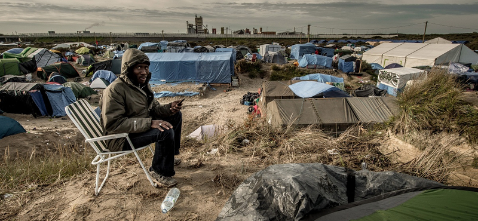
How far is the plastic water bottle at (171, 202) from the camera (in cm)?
219.7
